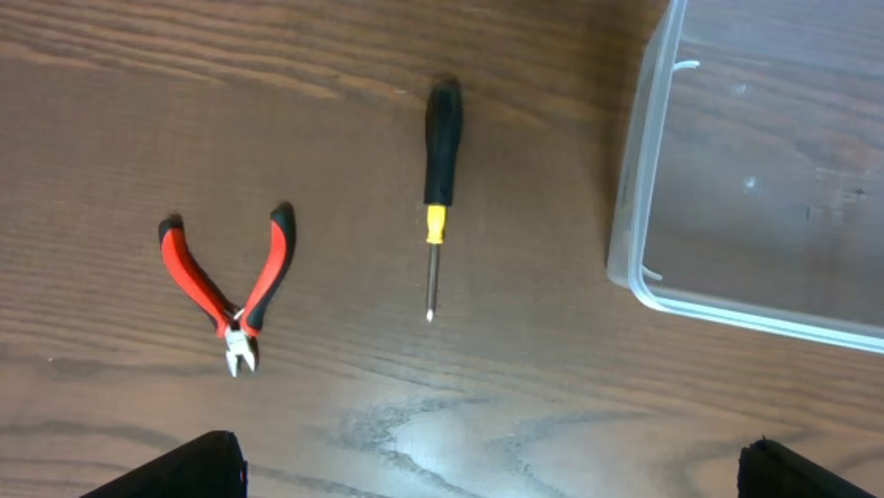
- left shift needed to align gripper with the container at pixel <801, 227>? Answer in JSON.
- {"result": false}
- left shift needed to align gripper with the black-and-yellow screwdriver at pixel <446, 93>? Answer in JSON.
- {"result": true}
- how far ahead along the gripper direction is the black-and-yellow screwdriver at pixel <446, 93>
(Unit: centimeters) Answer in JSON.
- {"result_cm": 27.7}
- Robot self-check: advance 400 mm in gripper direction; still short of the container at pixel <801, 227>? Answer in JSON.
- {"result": false}
